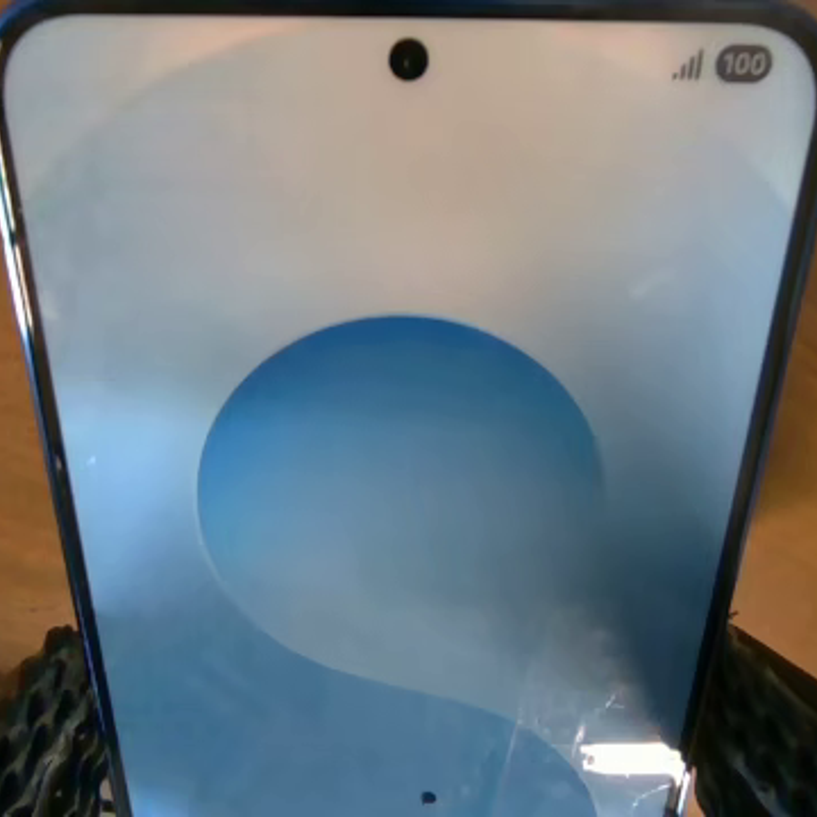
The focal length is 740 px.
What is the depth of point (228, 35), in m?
0.06
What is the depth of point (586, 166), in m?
0.07
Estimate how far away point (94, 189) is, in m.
0.07
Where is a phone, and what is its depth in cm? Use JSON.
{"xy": [409, 230], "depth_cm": 6.9}
